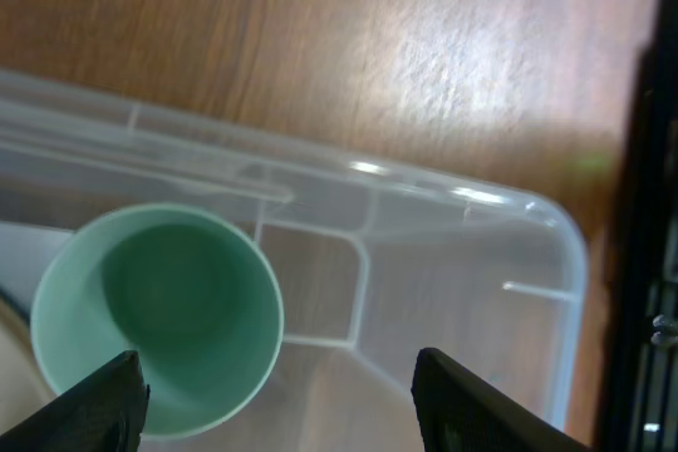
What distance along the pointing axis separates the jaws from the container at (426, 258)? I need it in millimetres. 171 mm
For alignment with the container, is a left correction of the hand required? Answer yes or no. no
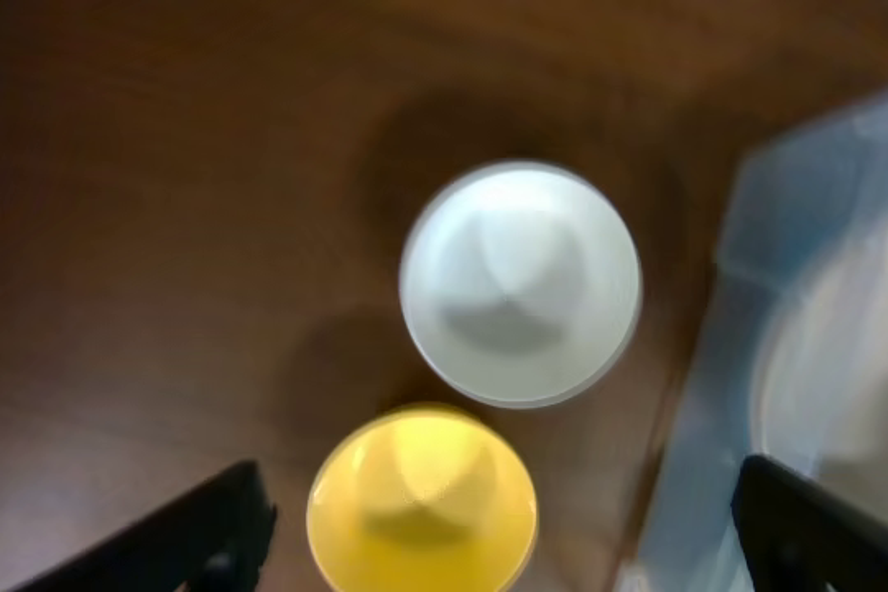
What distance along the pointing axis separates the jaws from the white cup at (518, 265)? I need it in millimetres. 218 mm
